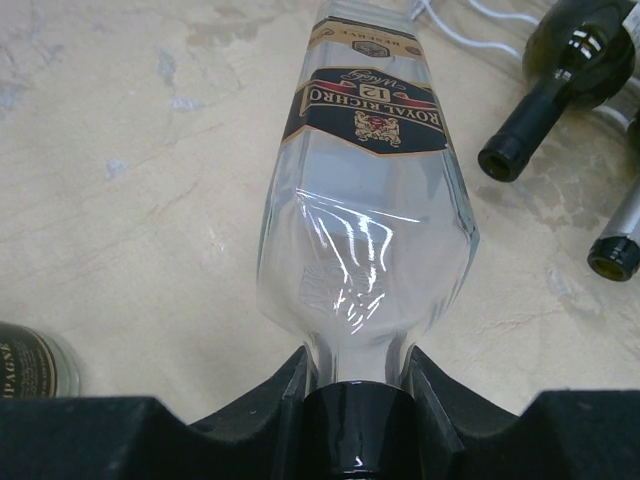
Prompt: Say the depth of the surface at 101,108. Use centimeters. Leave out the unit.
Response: 35.2

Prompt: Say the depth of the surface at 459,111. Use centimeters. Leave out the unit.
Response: 33.4

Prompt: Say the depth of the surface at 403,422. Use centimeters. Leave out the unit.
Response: 9.9

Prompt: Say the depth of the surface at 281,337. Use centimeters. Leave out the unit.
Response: 28.5

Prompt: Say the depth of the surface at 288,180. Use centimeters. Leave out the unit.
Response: 13.1

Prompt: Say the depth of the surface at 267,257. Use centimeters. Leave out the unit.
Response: 13.3

